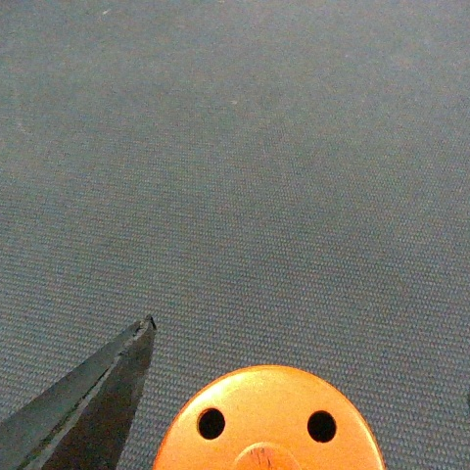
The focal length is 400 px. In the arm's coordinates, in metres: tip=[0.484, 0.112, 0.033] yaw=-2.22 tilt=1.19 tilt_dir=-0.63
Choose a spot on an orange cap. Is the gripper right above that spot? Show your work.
Orange cap: at (266, 419)
Where the gripper would land: (300, 404)
Gap right in the picture ≈ -0.007 m
Gap up in the picture ≈ -0.024 m
Picture right, in the arm's axes = (cos(yaw), sin(yaw)) = (cos(-2.22), sin(-2.22)) = (-0.605, -0.797)
Picture up, in the arm's axes = (-sin(yaw), cos(yaw)) = (0.797, -0.605)
Move = gap right · picture right + gap up · picture up = -0.007 · (-0.605, -0.797) + (-0.024) · (0.797, -0.605) = (-0.015, 0.020) m
Target = tip + move = (0.484, 0.112) + (-0.015, 0.020) = (0.469, 0.132) m
Distance to move = √((-0.015)² + 0.020²) = 0.025 m
Lined up (within 0.02 m)? 0.025 ≥ 0.02, so no
